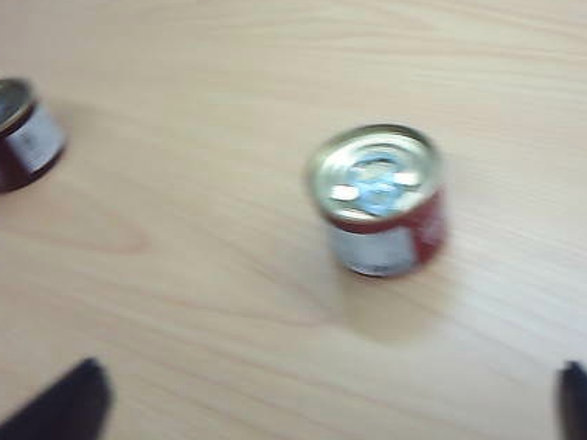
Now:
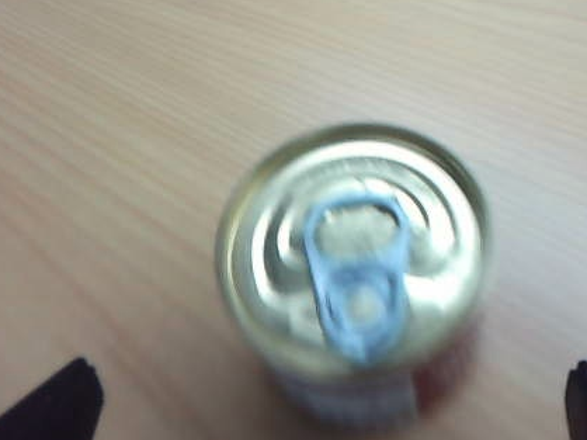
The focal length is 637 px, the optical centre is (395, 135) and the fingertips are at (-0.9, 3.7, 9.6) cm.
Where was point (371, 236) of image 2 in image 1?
[380, 171]
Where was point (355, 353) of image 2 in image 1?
[376, 211]
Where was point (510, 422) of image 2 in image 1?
[466, 265]
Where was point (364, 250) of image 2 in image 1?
[377, 177]
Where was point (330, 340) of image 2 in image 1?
[363, 208]
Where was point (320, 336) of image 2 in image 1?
[359, 207]
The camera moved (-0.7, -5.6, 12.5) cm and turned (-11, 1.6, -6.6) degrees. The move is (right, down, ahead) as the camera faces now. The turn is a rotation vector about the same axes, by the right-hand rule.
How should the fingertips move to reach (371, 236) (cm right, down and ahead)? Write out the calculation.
Same point in image 1: (380, 171)
Lens distortion: small
With the camera's turn undone = (380, 171) rotated by (11, -1.6, 6.6) degrees = (365, 45)
Parallax in y = 45 - 236 = -191 px
Pixels from centre = 45 - 135 = -90 px
Depth = (focal length · move down - pixels from centre · move ahead) / parallax = (637 · (-5.6) - (-90) · 12.5) / (-191) = (-3567.2 - (-1125)) / (-191) = -2442.2 / (-191) = 12.8 cm
Right of the camera = (x - centre x) · depth / focal length = (371 - 395) · 12.8 / 637 = -0.5 cm
Down from the camera = (y - centre y) · depth / focal length = (236 - 135) · 12.8 / 637 = 2.0 cm
Offset = (right, down, depth) - fingertips = (-0.5, 2.0, 12.8) - (-0.9, 3.7, 9.6) = (0.4, -1.7, 3.2) cm
Between the fingers? no
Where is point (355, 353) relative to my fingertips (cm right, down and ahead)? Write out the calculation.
Same point in image 1: (376, 211)
Lens distortion: small
With the camera's turn undone = (376, 211) rotated by (11, -1.6, 6.6) degrees = (357, 85)
Parallax in y = 85 - 353 = -268 px
Pixels from centre = 85 - 135 = -50 px
Depth = (focal length · move down - pixels from centre · move ahead) / parallax = (637 · (-5.6) - (-50) · 12.5) / (-268) = (-3567.2 - (-625)) / (-268) = -2942.2 / (-268) = 11.0 cm
Right of the camera = (x - centre x) · depth / focal length = (355 - 395) · 11.0 / 637 = -0.7 cm
Down from the camera = (y - centre y) · depth / focal length = (353 - 135) · 11.0 / 637 = 3.8 cm
Offset = (right, down, depth) - fingertips = (-0.7, 3.8, 11.0) - (-0.9, 3.7, 9.6) = (0.2, 0.1, 1.4) cm
Between the fingers? maybe
